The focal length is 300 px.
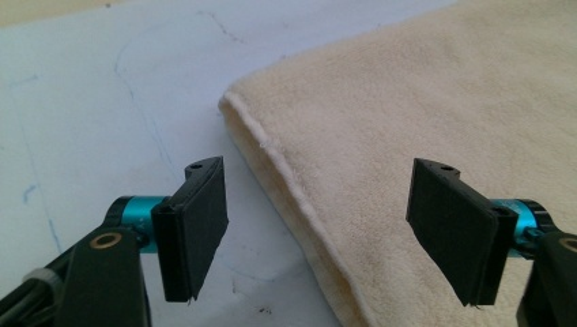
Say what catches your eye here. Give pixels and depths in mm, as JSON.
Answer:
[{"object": "mat", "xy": [102, 96], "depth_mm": 159}, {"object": "towel", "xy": [437, 115], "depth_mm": 182}]

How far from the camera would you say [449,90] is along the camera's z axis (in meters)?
0.193

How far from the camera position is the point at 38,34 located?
17.5 centimetres

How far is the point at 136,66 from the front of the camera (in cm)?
17.2

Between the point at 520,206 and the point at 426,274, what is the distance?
0.233ft

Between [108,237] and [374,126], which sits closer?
[108,237]

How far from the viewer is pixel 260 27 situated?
0.657 ft

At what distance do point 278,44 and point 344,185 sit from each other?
0.349 ft

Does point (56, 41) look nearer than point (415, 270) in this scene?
No

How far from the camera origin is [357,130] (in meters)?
0.168

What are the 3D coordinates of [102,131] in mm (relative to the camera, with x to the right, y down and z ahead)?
(-95, -16, 149)

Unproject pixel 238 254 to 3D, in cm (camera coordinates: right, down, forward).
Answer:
(-2.2, 3.9, 12.8)

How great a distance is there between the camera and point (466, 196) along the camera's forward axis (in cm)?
7.6

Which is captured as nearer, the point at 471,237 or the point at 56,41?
the point at 471,237

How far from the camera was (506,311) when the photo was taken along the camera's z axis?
13.0cm

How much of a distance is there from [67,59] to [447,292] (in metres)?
0.233

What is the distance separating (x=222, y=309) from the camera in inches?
4.62

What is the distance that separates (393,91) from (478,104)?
0.057 m
